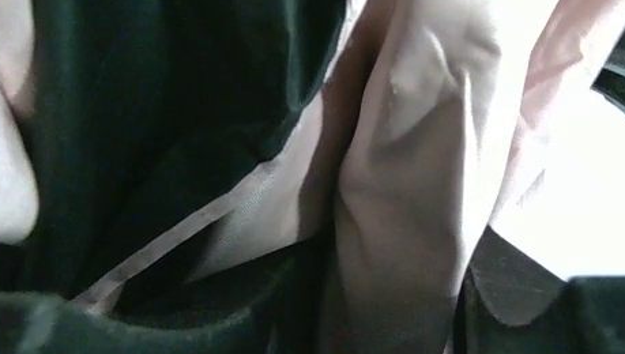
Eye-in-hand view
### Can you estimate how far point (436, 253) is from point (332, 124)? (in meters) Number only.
0.027

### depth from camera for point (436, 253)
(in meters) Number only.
0.094

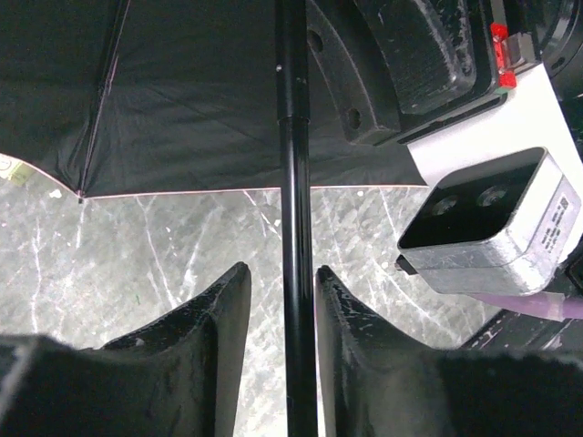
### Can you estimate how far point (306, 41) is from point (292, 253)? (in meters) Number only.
0.074

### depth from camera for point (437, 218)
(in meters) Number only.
0.136

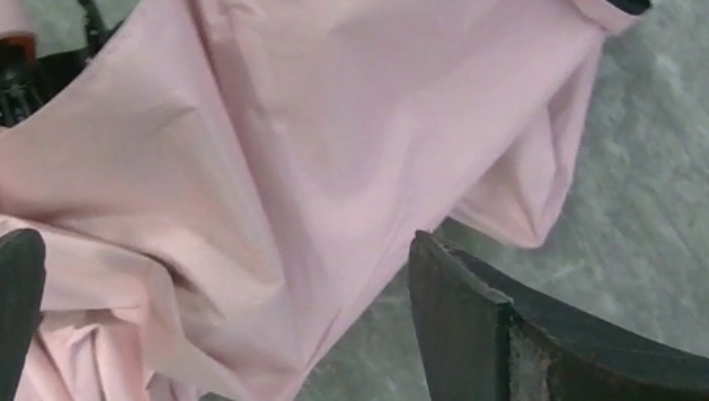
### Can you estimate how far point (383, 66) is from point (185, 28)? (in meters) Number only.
0.056

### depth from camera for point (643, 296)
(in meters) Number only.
0.313

